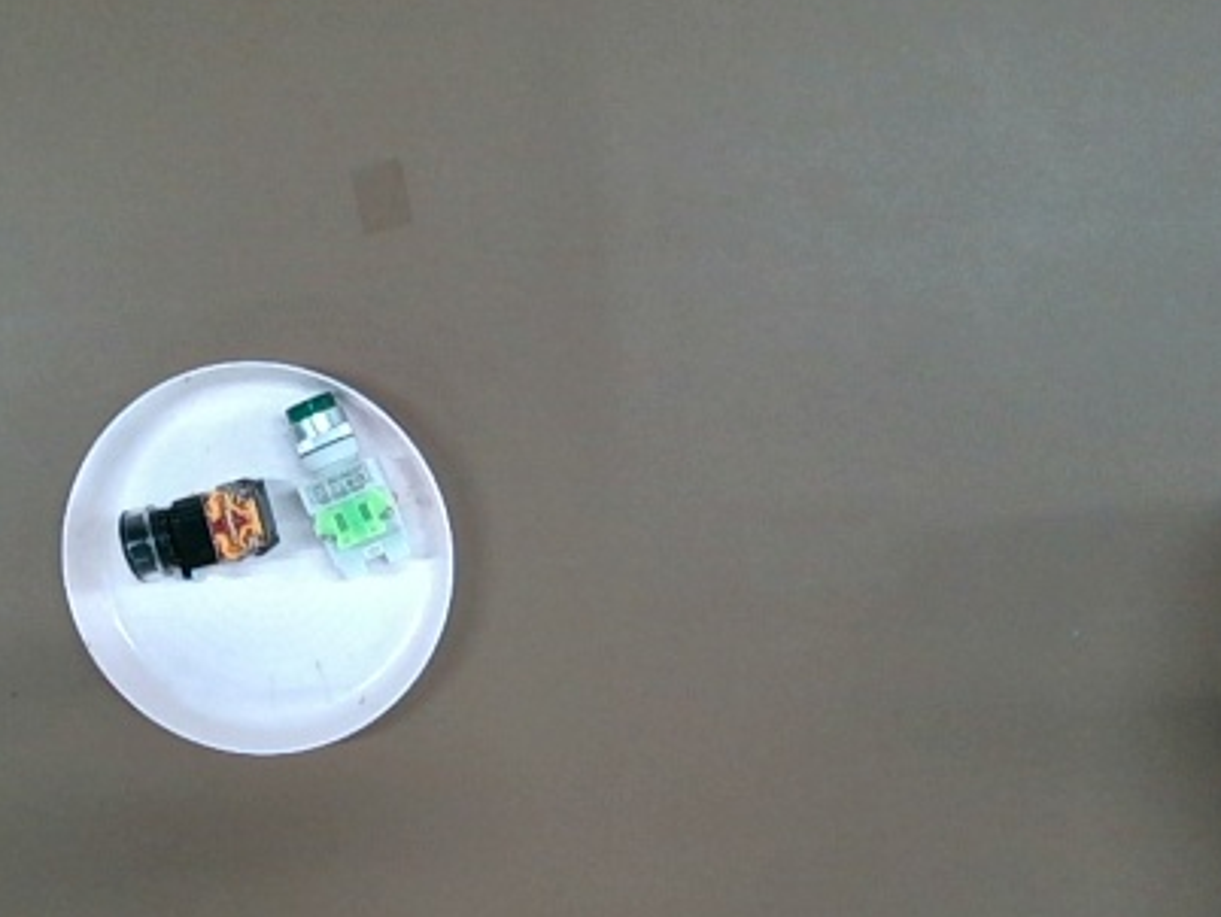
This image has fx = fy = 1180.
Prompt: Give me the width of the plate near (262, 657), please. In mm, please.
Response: Roughly 184 millimetres

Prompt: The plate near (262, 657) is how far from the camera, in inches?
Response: Roughly 22.5 inches

